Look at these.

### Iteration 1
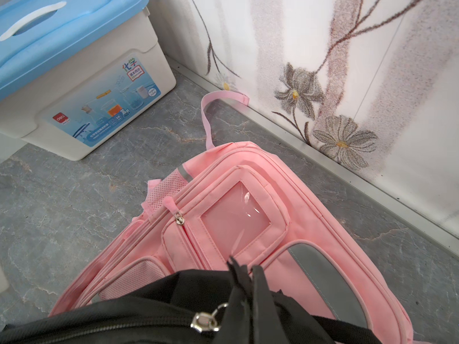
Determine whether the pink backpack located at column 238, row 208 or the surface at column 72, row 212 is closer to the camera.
The pink backpack located at column 238, row 208

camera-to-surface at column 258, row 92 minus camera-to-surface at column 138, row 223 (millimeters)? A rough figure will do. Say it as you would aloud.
Seventy-one millimetres


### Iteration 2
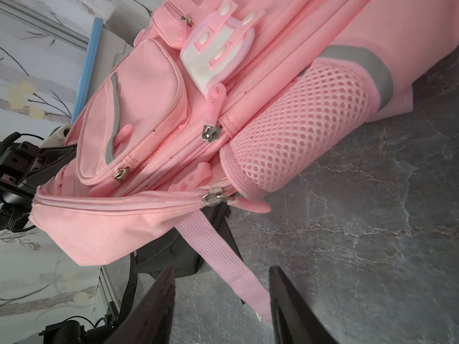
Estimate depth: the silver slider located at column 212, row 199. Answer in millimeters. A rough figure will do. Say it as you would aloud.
One hundred twenty millimetres


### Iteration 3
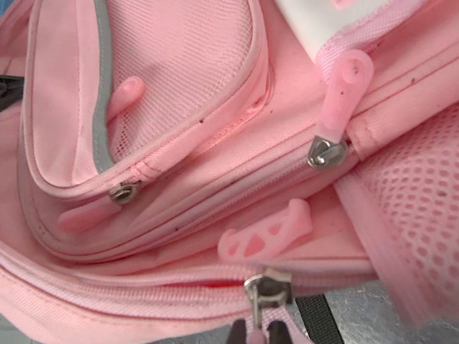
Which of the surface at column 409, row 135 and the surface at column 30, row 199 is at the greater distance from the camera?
The surface at column 30, row 199

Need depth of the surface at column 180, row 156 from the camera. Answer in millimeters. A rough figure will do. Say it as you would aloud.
One hundred forty-six millimetres

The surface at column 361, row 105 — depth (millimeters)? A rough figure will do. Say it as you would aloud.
One hundred twelve millimetres

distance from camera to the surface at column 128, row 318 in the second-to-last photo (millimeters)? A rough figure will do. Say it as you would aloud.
Sixty-seven millimetres


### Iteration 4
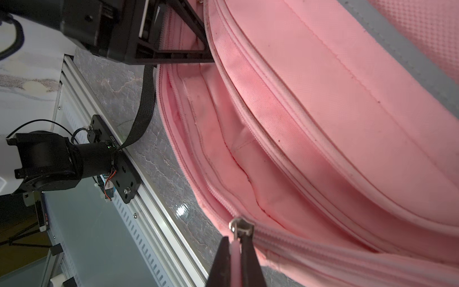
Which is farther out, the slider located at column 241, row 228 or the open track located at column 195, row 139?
The open track

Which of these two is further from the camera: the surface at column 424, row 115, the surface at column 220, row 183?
The surface at column 220, row 183

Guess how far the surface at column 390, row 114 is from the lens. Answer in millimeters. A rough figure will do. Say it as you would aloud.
Ninety-four millimetres

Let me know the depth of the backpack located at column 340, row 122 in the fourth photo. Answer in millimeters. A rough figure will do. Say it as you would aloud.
One hundred four millimetres


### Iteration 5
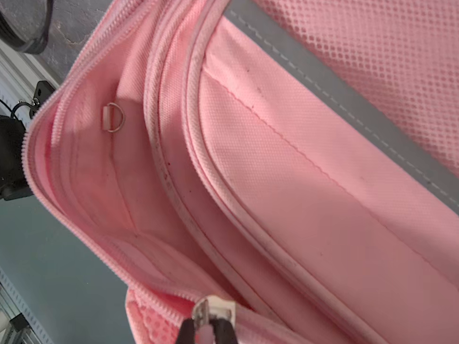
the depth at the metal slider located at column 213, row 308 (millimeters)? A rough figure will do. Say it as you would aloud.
Ninety-six millimetres

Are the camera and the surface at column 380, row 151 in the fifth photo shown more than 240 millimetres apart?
No

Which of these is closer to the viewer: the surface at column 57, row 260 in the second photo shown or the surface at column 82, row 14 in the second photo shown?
The surface at column 82, row 14 in the second photo shown

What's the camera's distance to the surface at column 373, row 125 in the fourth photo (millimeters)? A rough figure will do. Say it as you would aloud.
Ninety-seven millimetres

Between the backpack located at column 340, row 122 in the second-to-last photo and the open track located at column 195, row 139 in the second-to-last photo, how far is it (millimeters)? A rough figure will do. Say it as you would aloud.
One hundred millimetres

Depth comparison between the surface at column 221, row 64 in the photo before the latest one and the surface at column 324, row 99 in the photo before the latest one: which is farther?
The surface at column 221, row 64 in the photo before the latest one

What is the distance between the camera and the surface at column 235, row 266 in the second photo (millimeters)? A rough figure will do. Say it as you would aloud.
One hundred sixty-two millimetres

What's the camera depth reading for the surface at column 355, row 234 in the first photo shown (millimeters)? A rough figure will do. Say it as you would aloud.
Two hundred sixty-three millimetres

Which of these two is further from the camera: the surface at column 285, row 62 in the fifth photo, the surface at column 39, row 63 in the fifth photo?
The surface at column 39, row 63 in the fifth photo

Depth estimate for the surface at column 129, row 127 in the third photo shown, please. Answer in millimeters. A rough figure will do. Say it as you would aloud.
One hundred sixty-four millimetres

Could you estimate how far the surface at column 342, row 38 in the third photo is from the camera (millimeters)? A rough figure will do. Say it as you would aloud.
One hundred thirteen millimetres

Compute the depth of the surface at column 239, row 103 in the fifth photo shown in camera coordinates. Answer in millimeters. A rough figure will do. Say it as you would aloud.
One hundred thirty-two millimetres

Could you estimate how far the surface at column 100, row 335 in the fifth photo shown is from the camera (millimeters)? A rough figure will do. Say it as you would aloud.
Five hundred forty-eight millimetres

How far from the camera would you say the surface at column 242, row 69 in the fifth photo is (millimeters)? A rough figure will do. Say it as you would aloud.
One hundred twenty-three millimetres

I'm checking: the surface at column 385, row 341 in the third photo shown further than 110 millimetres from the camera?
Yes

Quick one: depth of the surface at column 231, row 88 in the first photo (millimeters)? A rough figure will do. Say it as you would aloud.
Four hundred thirty-one millimetres

